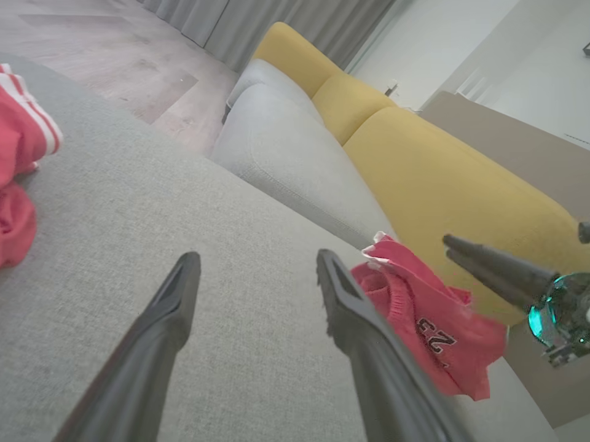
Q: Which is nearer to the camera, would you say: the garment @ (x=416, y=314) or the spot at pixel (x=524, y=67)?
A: garment @ (x=416, y=314)
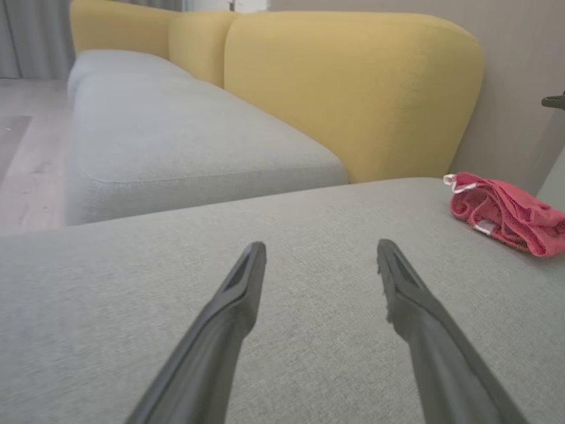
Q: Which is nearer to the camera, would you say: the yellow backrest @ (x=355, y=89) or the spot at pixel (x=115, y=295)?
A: spot at pixel (x=115, y=295)
